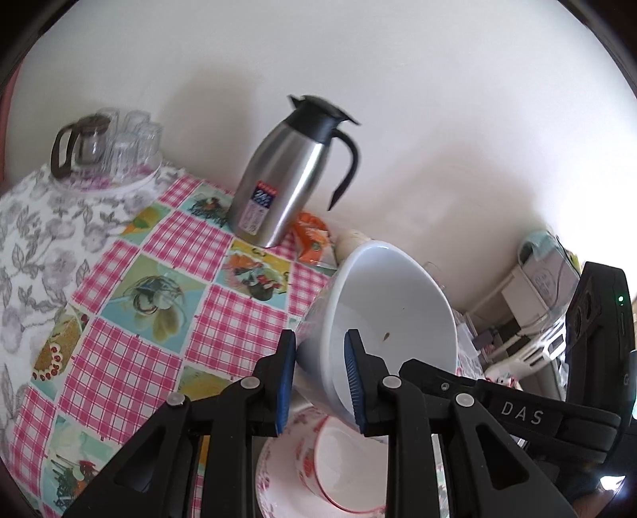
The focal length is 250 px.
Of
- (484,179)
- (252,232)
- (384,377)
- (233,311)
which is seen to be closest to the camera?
(384,377)

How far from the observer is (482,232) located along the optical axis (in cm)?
60.3

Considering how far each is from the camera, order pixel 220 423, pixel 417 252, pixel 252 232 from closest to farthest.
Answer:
pixel 220 423 → pixel 252 232 → pixel 417 252

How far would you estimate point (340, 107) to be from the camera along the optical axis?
0.42 m

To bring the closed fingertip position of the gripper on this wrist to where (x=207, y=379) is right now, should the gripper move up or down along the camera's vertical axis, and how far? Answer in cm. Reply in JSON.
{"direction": "down", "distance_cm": 8.4}

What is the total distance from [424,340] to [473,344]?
61.1 centimetres

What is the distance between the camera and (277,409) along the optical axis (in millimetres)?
70

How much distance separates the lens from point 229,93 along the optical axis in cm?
38.8

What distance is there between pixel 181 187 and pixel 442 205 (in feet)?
2.03

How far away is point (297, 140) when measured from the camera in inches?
13.01

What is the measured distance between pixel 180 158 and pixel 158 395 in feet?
1.67

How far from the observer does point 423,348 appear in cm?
15.7

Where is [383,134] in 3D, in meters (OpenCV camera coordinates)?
(0.144, -0.303, 0.457)

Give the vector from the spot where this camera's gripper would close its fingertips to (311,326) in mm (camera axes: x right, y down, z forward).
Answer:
(-2, -12, -27)

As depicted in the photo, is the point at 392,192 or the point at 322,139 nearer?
the point at 322,139

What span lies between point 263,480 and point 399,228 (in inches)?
23.73

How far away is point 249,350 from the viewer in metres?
0.29

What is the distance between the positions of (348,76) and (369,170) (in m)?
0.22

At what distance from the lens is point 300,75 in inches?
14.74

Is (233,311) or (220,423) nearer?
(220,423)

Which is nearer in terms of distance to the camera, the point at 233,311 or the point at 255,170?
the point at 233,311

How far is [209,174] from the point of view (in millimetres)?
498

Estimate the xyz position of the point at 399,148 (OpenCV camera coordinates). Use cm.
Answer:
(18.2, -28.1, 47.4)

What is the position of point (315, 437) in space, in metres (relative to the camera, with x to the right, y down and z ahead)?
(-0.002, 0.132, 0.165)

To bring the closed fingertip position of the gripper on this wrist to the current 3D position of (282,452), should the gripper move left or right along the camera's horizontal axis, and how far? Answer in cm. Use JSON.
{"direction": "left", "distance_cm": 3.4}

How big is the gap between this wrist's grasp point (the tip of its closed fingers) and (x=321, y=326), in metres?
0.04

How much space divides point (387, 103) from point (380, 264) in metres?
0.45
